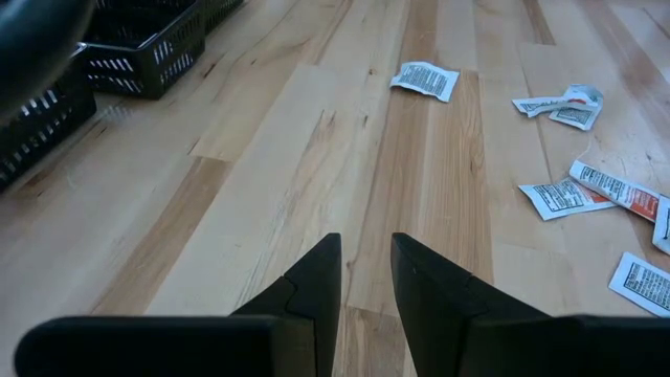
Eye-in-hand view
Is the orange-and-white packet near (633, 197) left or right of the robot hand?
right
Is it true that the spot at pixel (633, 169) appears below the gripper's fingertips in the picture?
no
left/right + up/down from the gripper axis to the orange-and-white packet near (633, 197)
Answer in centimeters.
right 18.8 and down 2.5
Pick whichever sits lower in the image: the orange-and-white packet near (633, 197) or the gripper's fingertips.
the gripper's fingertips
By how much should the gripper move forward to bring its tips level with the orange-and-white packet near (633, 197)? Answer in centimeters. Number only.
11.3
